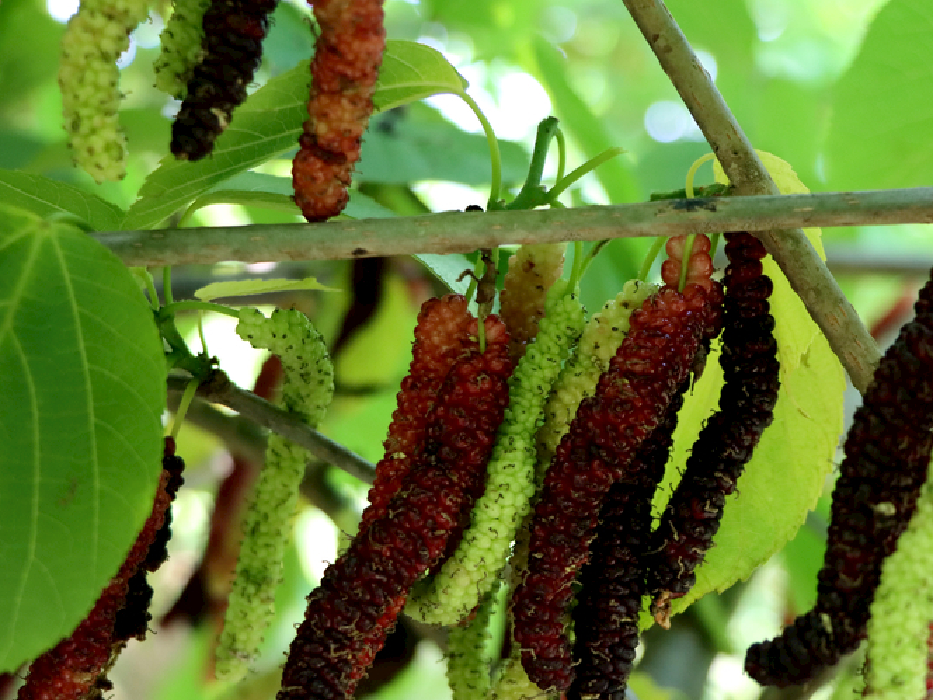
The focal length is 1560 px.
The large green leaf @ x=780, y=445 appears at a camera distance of 298 millimeters.
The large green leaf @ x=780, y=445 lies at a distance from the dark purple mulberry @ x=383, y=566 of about 87 millimeters.
